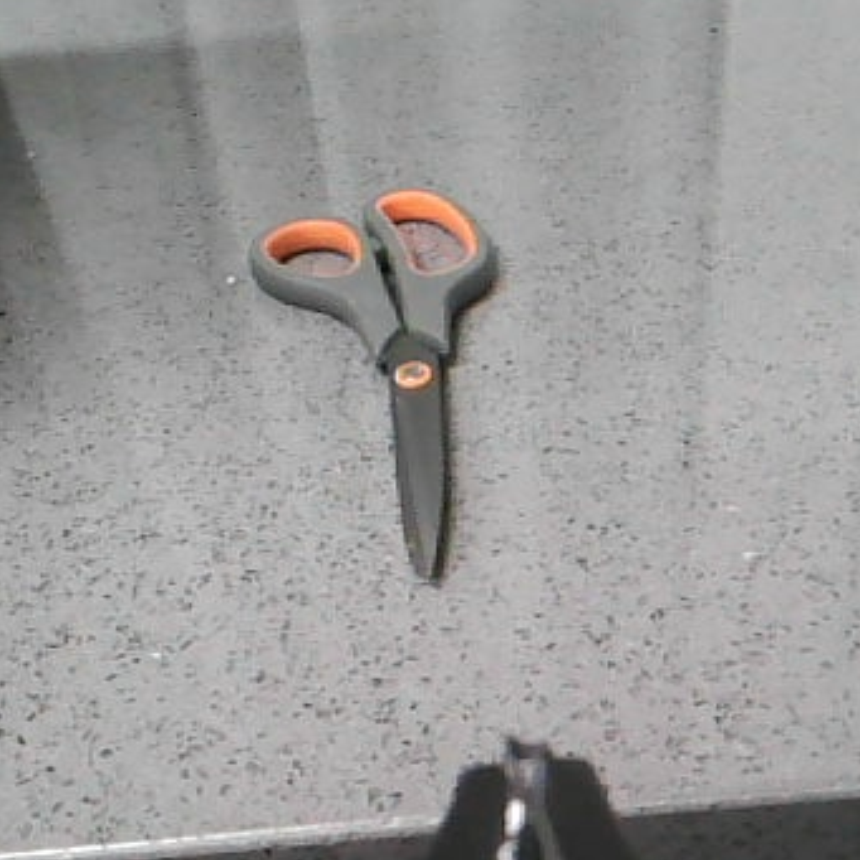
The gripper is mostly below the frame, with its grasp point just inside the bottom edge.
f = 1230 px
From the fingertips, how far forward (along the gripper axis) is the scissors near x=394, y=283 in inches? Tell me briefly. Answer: Roughly 12.4 in ahead of the tips.
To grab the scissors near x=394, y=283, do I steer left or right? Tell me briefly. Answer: It's left for the scissors near x=394, y=283.
